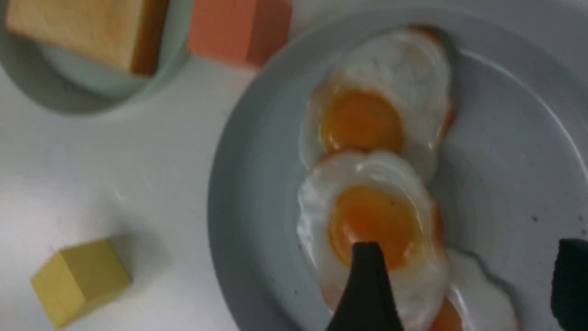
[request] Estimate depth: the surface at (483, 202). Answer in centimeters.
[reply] 18.6
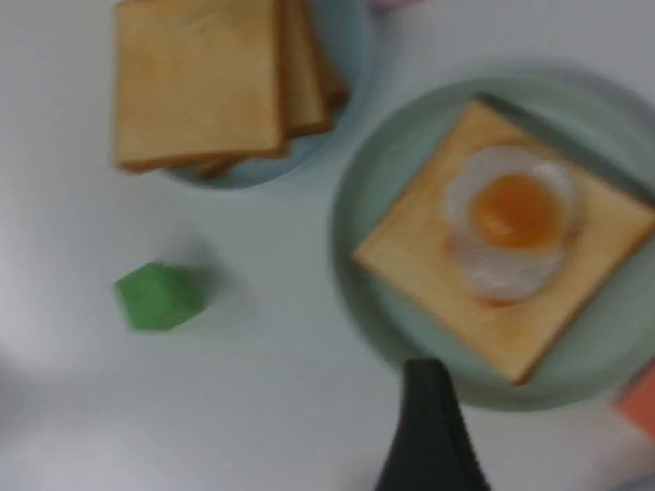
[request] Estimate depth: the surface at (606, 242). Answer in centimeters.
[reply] 31.6
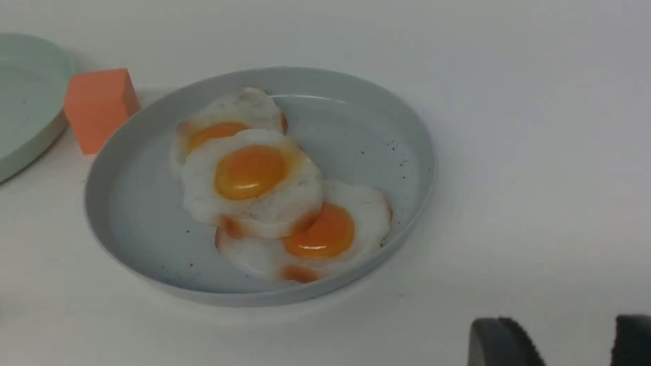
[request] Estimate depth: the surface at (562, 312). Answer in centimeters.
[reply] 28.0
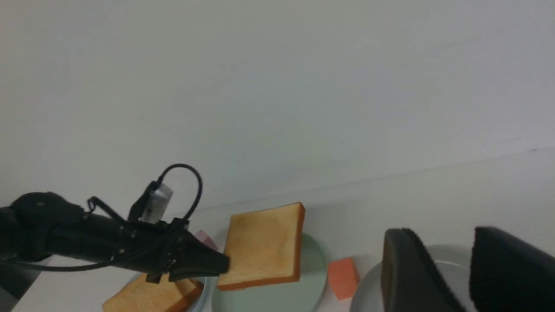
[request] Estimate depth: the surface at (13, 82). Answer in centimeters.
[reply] 70.7
